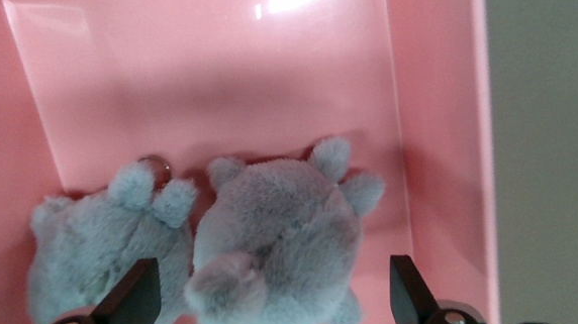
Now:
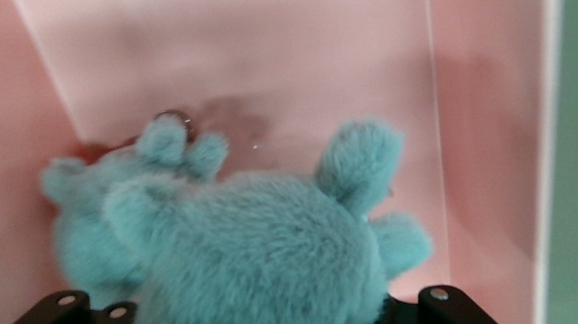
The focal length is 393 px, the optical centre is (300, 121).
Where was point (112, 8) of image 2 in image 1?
[109, 68]
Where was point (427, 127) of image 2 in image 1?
[396, 191]
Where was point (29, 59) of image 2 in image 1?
[25, 109]
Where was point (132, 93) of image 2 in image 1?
[118, 146]
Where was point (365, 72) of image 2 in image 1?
[337, 136]
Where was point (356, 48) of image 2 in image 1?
[329, 114]
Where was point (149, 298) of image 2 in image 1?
moved
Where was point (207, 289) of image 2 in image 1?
moved
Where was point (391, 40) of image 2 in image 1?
[361, 108]
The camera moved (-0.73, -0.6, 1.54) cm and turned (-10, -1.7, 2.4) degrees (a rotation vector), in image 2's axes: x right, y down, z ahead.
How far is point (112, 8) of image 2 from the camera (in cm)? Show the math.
In image 1: (109, 68)
Lens distortion: small
Without the rotation = (109, 68) rotated by (10, 1.7, -2.4) degrees = (113, 5)
Disparity in y = 5 - 8 = -3 px, too small to triangulate
Depth: about 21.1 cm
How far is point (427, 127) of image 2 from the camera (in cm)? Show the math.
In image 1: (396, 191)
Lens distortion: small
Without the rotation = (396, 191) rotated by (10, 1.7, -2.4) degrees = (408, 118)
Disparity in x = 408 - 427 = -19 px
Pixels from centre = 408 - 300 = 108 px
Depth = (focal length * move right - pixels from centre * move ahead) / disparity = (393 * (-0.73) - 108 * 1.54) / (-19) = (-286.89 - 166.32) / (-19) = -453.21 / (-19) = 23.9 cm
